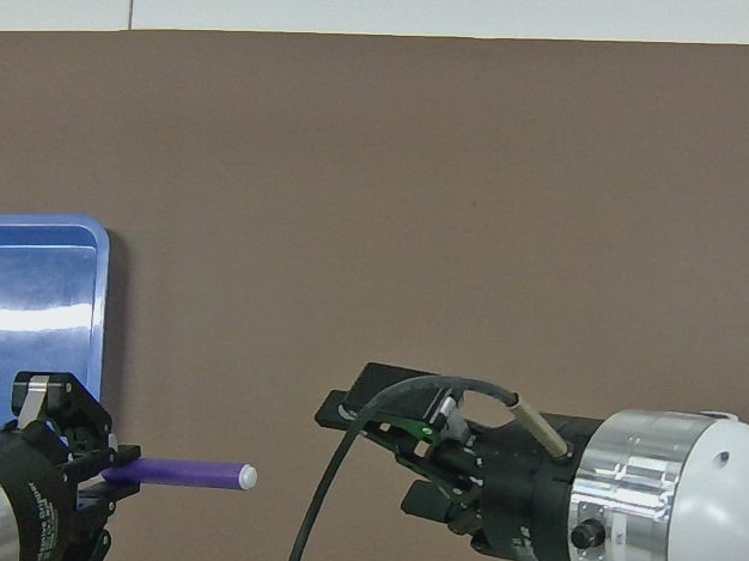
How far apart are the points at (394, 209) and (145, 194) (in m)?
0.272
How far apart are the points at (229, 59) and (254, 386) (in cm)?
37.4
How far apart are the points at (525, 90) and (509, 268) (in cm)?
20.8
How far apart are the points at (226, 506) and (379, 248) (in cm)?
31.9
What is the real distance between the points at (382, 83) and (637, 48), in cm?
29.2
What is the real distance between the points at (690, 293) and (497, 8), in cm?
39.3
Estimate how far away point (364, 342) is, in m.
0.885
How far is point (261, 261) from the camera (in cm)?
89.6
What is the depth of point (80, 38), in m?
0.930
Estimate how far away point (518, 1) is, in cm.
93.9
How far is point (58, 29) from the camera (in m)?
0.930
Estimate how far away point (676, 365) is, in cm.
88.6
